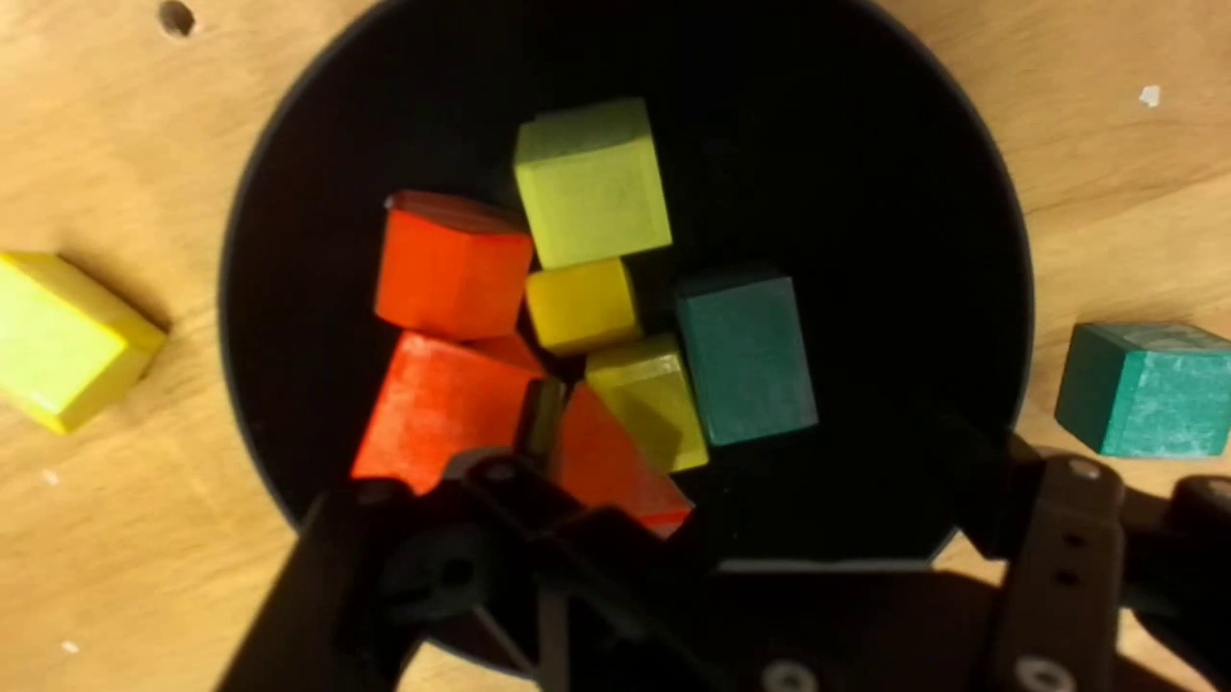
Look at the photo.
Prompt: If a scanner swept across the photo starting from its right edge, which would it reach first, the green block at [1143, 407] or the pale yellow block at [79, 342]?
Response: the green block

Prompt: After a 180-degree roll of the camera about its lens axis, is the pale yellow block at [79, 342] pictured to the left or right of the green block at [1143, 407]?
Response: right

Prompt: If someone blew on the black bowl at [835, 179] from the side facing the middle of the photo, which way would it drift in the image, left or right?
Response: right

